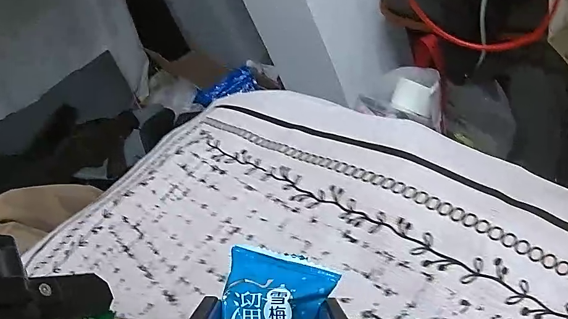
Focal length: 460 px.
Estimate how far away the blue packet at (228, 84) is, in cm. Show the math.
True size ~ 16.9 cm
Edges: (195, 95), (253, 77)
Size in pixels = sqrt((253 - 195)**2 + (95 - 77)**2) = 61 px
Distance from the camera = focal length * true size / size in pixels = 460 * 16.9 / 61 = 127.4 cm
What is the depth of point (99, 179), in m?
1.416
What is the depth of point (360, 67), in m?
0.934
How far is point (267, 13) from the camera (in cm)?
95.2
